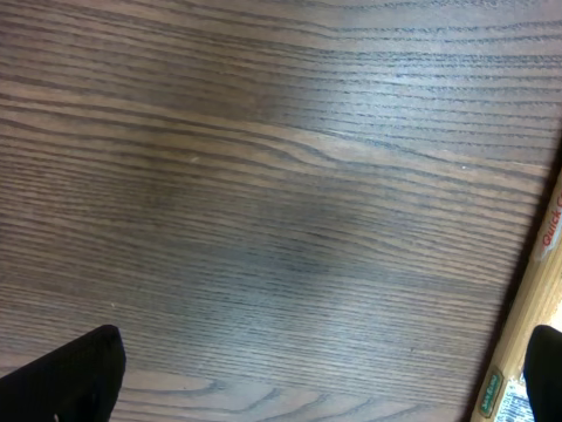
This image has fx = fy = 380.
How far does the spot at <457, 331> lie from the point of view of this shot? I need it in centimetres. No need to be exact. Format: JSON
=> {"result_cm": 23}
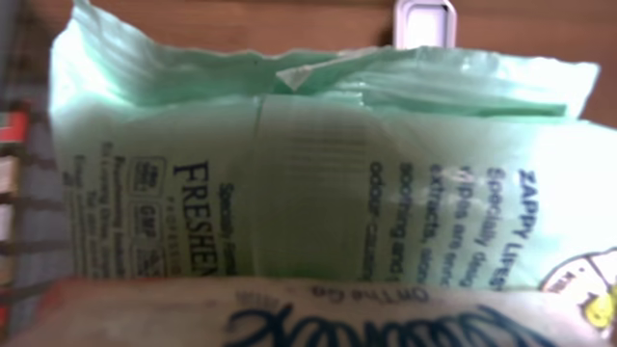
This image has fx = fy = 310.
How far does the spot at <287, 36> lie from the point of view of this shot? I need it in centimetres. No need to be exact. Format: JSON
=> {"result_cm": 53}
